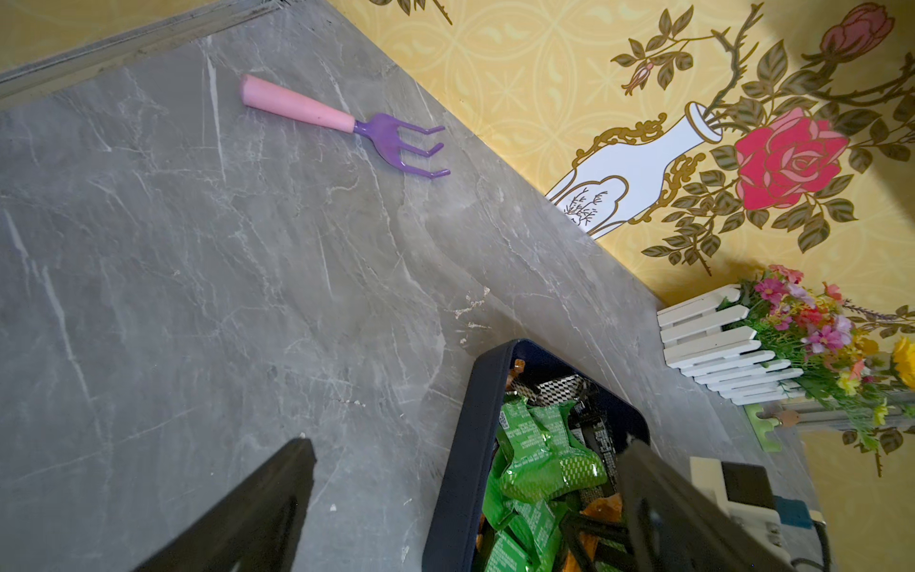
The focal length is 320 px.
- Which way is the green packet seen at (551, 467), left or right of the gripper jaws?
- right
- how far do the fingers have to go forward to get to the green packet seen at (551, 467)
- That'd be 11.3 cm.
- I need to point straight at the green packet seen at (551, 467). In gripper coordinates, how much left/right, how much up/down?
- Move the gripper 7.9 cm to the right and 17.2 cm down.
